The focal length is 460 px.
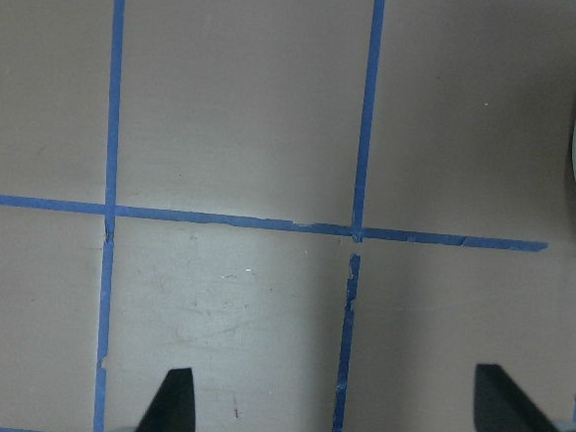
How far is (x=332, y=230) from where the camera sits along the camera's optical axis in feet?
1.465

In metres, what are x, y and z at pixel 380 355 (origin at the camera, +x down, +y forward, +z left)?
(0.139, 0.459, -0.093)

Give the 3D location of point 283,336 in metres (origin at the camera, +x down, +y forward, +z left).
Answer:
(0.120, 0.459, 0.004)

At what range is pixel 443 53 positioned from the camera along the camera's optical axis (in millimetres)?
424

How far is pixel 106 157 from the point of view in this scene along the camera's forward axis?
445 millimetres

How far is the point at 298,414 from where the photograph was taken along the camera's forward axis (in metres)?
0.468

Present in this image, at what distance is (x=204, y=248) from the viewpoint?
1.483 feet

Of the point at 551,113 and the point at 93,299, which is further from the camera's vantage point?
the point at 93,299

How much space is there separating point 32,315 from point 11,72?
23.7cm

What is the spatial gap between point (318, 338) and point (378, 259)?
0.324ft

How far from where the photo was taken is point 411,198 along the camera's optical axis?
17.35 inches

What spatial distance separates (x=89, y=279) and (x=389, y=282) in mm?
296

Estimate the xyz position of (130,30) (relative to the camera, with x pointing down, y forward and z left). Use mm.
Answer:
(-174, 431, 148)

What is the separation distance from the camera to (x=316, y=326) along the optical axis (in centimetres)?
45.7

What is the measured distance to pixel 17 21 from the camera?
43.3cm

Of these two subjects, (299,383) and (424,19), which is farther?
(299,383)

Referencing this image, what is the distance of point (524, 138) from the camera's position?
1.414ft

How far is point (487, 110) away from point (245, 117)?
229 millimetres

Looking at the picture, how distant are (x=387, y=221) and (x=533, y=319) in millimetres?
175

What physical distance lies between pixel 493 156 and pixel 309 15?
8.61 inches

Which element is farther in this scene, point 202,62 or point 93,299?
point 93,299
